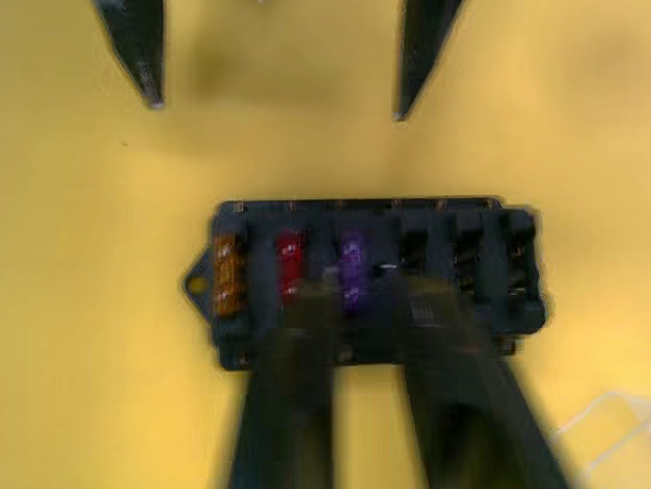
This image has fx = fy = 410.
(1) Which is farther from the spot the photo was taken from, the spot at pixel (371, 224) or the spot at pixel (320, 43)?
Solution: spot at pixel (320, 43)
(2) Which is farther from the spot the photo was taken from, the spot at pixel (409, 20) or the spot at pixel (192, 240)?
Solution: spot at pixel (192, 240)
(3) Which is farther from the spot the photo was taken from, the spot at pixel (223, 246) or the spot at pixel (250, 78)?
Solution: spot at pixel (250, 78)
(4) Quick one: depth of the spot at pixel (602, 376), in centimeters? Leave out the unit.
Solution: 12.7
